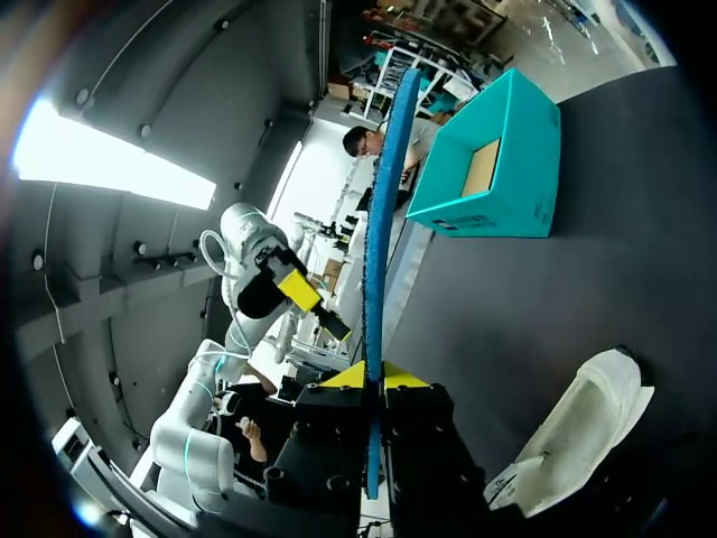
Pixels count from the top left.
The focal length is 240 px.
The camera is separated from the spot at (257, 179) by 412 centimeters.
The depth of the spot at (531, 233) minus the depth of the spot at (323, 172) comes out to -401 centimeters.
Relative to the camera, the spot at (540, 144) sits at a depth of 27 centimeters.
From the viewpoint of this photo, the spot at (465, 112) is 45 centimeters away.
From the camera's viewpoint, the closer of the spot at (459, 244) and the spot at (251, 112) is the spot at (459, 244).
